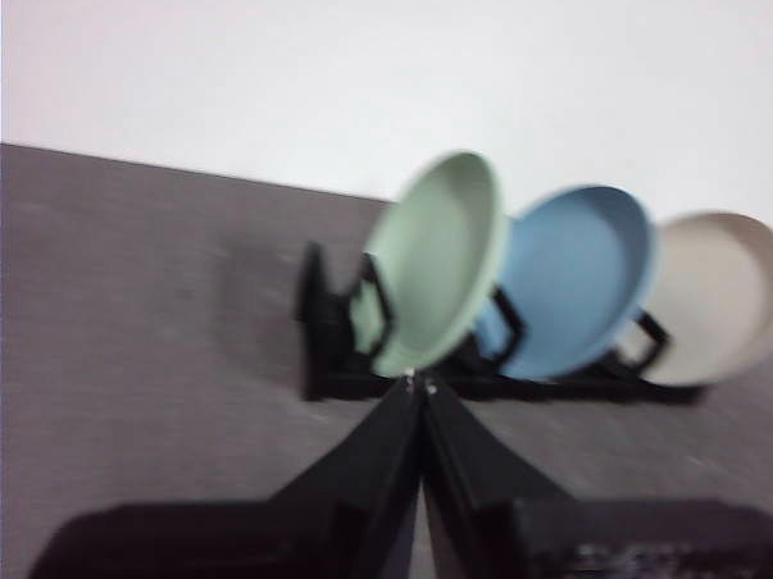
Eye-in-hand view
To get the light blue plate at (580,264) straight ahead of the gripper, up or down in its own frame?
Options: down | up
down
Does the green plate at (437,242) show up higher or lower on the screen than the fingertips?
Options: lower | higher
higher
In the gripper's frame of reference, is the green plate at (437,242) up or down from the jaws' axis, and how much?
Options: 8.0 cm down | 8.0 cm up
8.0 cm down
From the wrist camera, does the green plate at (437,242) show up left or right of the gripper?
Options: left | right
right
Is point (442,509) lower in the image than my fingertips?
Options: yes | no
yes
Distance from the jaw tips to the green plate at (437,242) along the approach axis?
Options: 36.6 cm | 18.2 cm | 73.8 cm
36.6 cm
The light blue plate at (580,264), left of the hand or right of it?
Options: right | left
right
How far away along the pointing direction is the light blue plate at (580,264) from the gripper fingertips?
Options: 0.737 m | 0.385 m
0.385 m
